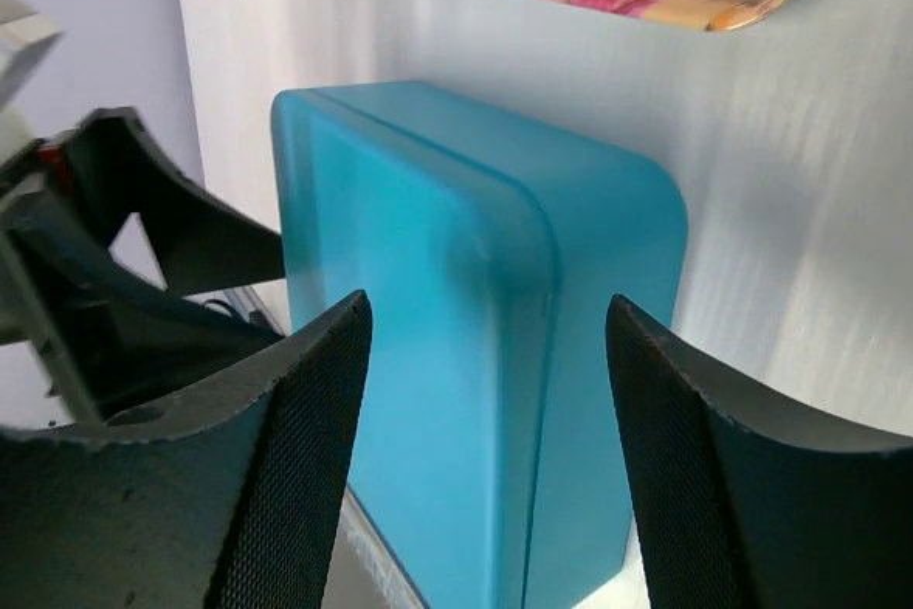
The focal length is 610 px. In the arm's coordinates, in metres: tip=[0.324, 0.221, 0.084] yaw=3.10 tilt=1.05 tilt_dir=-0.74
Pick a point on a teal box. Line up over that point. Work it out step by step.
Teal box: at (490, 228)
Going straight down, the gripper lands at: (490, 308)
Gap right in the image ~ -0.004 m
Gap up in the image ~ 0.020 m
Image right, in the arm's axes = (cos(yaw), sin(yaw)) = (cos(3.10), sin(3.10)) = (-0.999, 0.042)
Image up, in the arm's axes = (-sin(yaw), cos(yaw)) = (-0.042, -0.999)
Move = gap right * image right + gap up * image up = -0.004 * (-0.999, 0.042) + 0.020 * (-0.042, -0.999) = (0.003, -0.020) m
New position = tip + move = (0.324, 0.221) + (0.003, -0.020) = (0.327, 0.201) m
Length of the move = sqrt(0.003**2 + (-0.020)**2) = 0.02022 m
Lined up to begin with (within 0.02 m)? 0.02022 >= 0.02, so no
